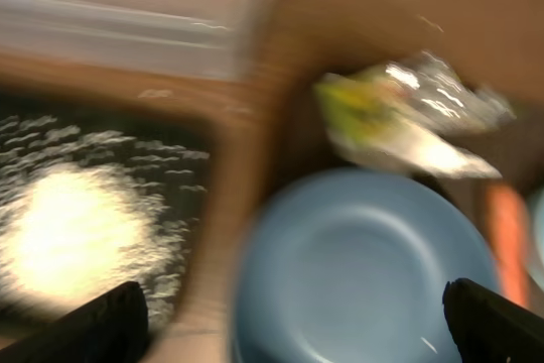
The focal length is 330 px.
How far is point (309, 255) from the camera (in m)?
0.285
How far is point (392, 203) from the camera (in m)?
0.279
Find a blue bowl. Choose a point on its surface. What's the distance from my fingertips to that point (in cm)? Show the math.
Where the fingertips would meet: pixel (290, 298), depth ≈ 9.5 cm
Blue bowl: pixel (362, 246), depth ≈ 29.0 cm
Forward = object depth - fingertip depth = 29.0 - 9.5 = 19.5 cm
Right of the fingertips ≈ 6.1 cm
Down from the fingertips ≈ 2.3 cm
Distance = √(forward² + right² + down²) = √(19.5² + 6.1² + 2.3²) = 20.6 cm
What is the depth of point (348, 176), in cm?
25.8
